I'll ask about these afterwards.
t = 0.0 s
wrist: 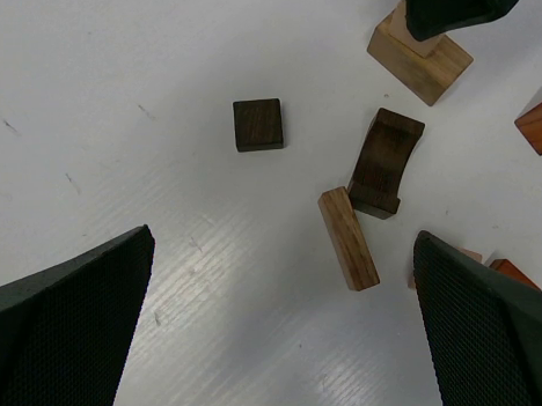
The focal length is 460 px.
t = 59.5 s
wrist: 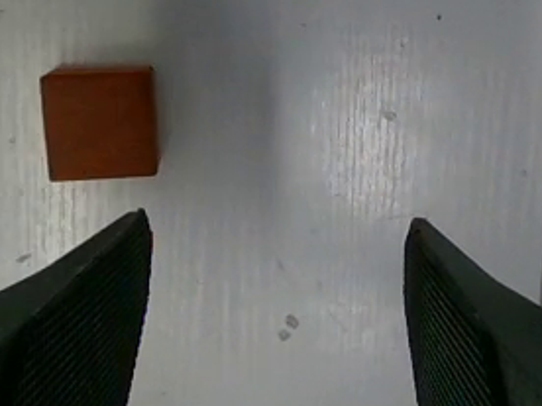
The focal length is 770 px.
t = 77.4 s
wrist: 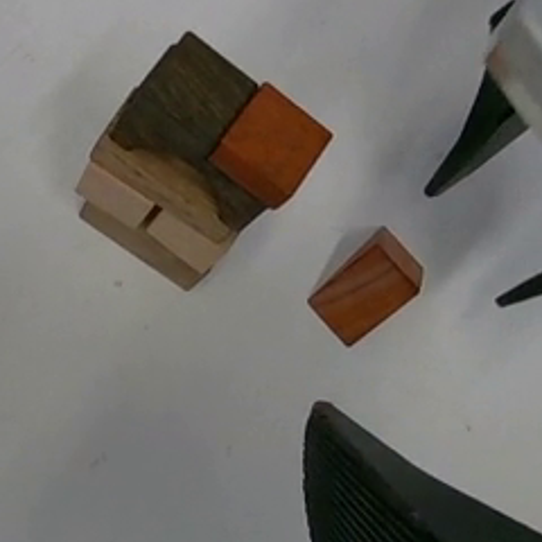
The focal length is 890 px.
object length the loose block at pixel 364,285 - 51 mm
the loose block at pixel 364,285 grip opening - 32 mm
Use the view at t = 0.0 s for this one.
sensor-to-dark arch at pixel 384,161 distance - 286 mm
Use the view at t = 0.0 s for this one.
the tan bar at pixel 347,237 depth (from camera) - 259 mm
